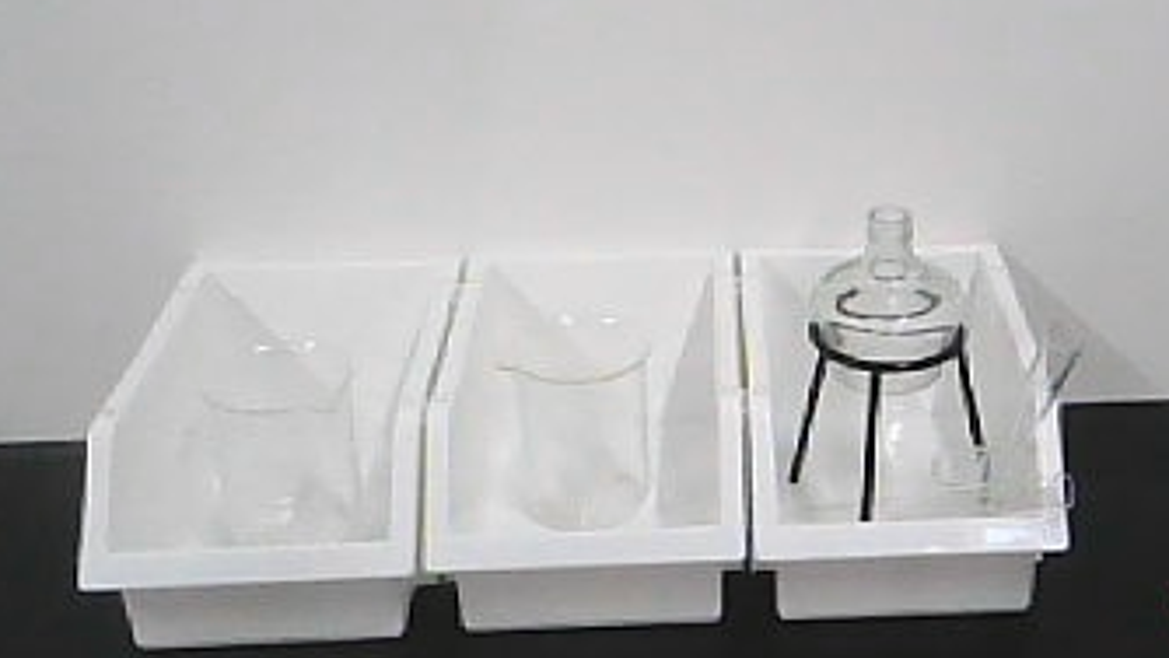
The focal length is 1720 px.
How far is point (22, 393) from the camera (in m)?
1.027
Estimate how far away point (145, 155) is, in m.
0.975
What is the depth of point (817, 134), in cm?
99.6
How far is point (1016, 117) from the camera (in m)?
0.996
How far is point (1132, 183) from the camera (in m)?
1.014
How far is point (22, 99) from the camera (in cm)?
95.9
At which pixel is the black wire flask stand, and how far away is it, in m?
(869, 414), 1.038 m
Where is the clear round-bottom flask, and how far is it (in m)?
(883, 323), 0.898 m
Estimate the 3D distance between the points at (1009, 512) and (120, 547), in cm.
42.8
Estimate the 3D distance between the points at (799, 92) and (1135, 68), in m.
0.193
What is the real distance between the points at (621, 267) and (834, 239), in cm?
12.7
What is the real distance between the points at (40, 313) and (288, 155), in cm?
18.4
